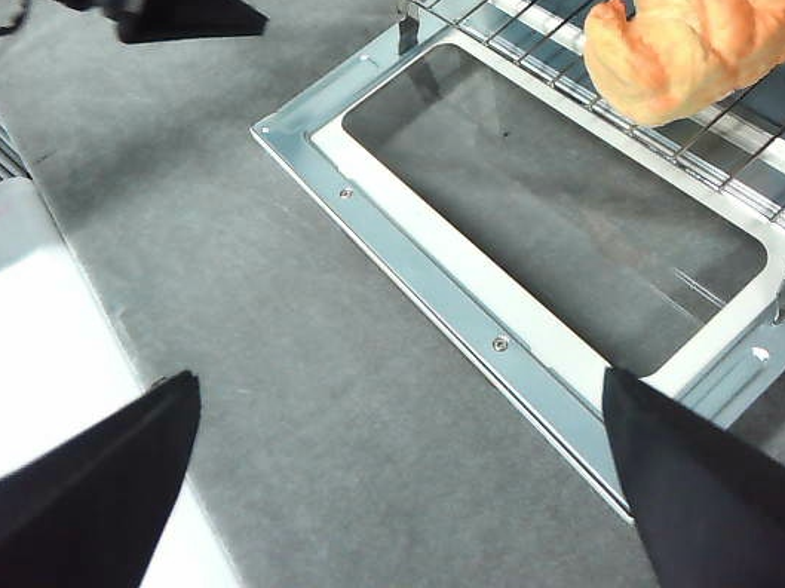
Query: What's the distance to the white base plate at x=18, y=367 from the camera position? In mm, please. Leave out the unit.
Result: 393
Query: Tell me the sideways distance I'd have to cover to line up with the white base plate at x=18, y=367. In mm, please. Leave out the unit. Positive means right.
Result: -224
